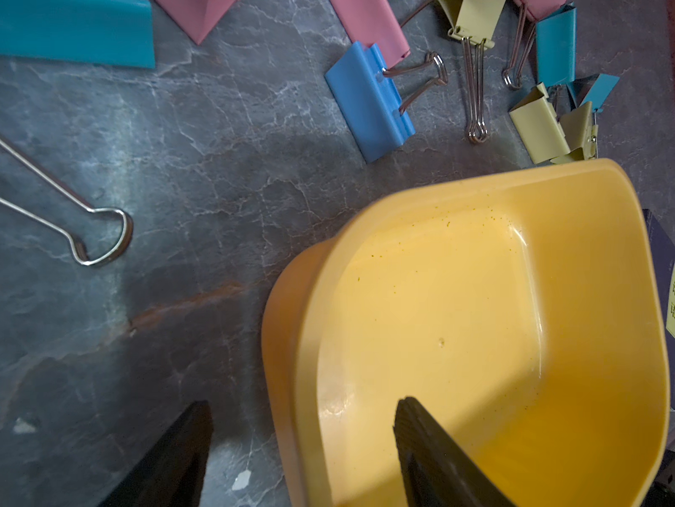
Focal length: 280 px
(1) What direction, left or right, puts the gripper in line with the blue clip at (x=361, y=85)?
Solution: Right, I think.
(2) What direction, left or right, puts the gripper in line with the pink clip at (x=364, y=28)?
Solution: Right, I think.
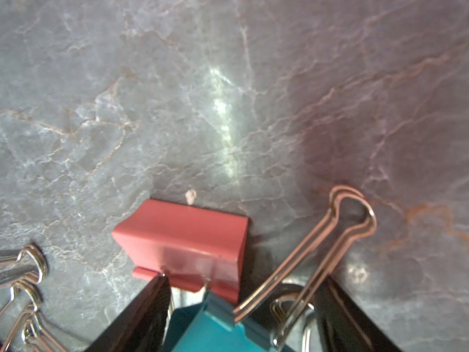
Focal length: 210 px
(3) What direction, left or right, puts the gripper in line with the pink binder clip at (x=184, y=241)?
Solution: Left, I think.
